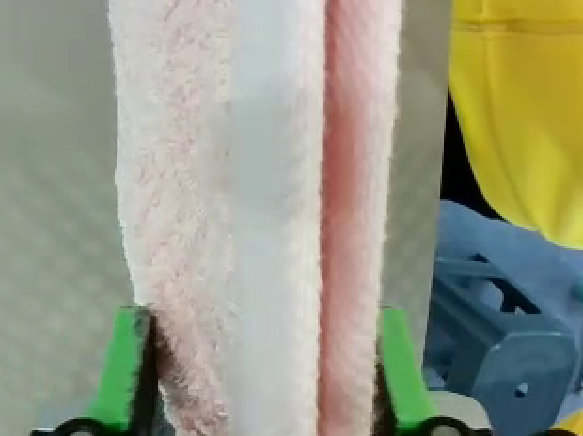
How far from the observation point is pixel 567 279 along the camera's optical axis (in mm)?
1852

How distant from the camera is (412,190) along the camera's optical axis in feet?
1.834

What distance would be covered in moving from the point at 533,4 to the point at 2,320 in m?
0.467

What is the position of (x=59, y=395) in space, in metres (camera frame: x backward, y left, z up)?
(-0.508, 0.182, -0.144)

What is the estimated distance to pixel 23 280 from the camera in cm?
47.5

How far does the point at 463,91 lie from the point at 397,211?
132 mm

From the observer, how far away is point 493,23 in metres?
0.530

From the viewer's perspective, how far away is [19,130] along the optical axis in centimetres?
44.6

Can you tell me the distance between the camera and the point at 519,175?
565 millimetres

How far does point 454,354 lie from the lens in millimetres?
1328

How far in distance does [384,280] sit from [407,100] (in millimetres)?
152

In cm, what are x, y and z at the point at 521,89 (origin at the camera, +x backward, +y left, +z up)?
(-51.9, -18.6, 10.0)

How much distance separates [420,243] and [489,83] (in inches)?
5.87

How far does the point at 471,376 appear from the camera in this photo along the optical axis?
4.217ft

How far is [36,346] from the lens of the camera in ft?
1.611

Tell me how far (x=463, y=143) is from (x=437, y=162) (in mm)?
93

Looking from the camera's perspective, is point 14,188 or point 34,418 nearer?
point 14,188

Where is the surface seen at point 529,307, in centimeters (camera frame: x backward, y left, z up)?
(-147.0, -53.8, -20.5)

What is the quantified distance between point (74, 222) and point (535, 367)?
1125 mm
